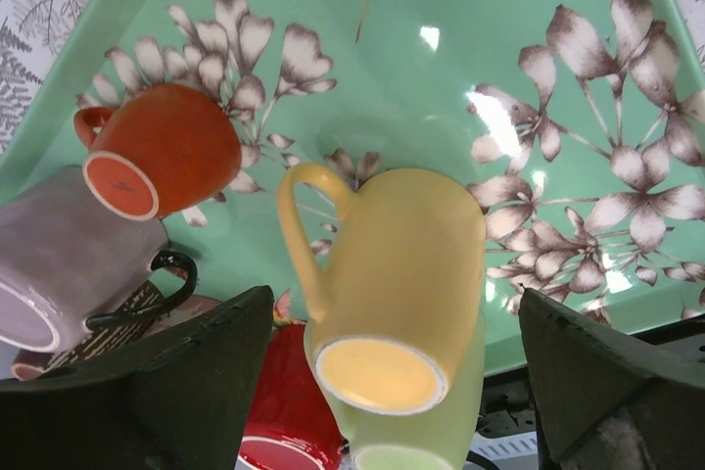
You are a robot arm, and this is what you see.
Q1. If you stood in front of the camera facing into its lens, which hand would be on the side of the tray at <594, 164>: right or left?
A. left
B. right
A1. A.

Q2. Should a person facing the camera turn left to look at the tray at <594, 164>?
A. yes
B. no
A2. A.

